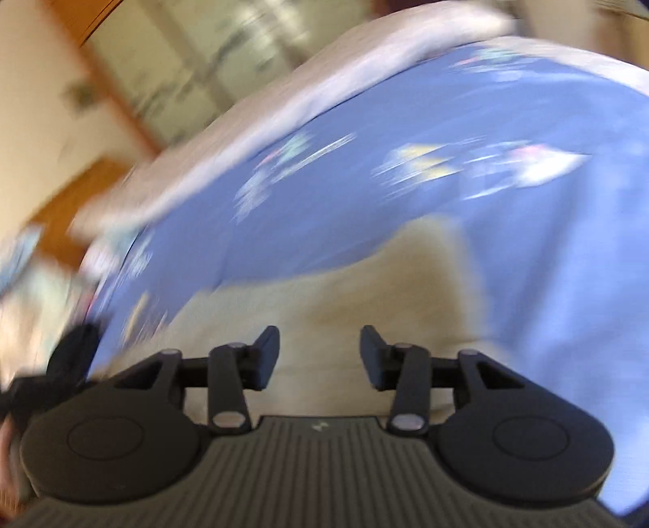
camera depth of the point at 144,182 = 4.3 ft
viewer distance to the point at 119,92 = 5.9 ft
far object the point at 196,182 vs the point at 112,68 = the point at 112,68
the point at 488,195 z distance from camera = 0.8 ft
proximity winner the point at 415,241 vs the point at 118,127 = the point at 415,241
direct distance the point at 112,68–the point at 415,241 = 8.9 ft
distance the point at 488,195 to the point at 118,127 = 8.5 ft
